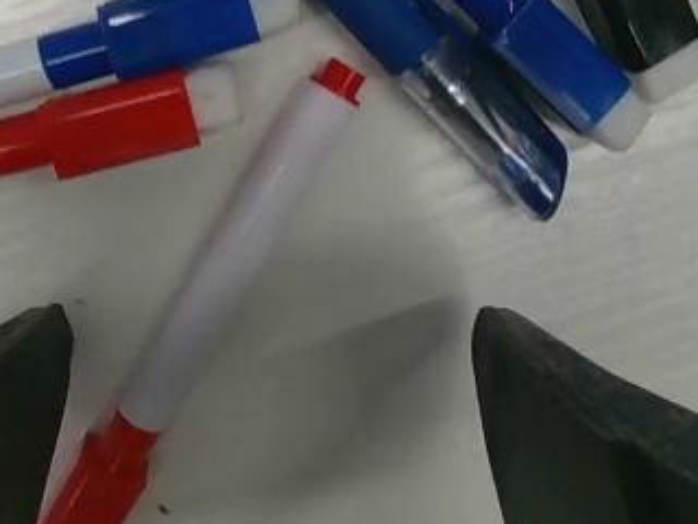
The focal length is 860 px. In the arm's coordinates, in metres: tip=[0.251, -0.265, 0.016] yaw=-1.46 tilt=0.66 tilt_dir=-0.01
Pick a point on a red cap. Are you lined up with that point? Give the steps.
Red cap: at (105, 485)
Where the gripper would land if lowered vertically: (267, 314)
Offset right in the image ≈ -0.029 m
Offset up in the image ≈ -0.028 m
Image right, in the arm's axes = (cos(yaw), sin(yaw)) = (cos(-1.46), sin(-1.46)) = (0.111, -0.994)
Image up, in the arm's axes = (-sin(yaw), cos(yaw)) = (0.994, 0.111)
Move = offset right × image right + offset up × image up = -0.029 × (0.111, -0.994) + (-0.028) × (0.994, 0.111) = (-0.031, 0.026) m
Target = tip + move = (0.251, -0.265) + (-0.031, 0.026) = (0.220, -0.239) m
Distance to move = √((-0.031)² + 0.026²) = 0.040 m
Lined up (within 0.02 m)? 0.040 ≥ 0.02, so no
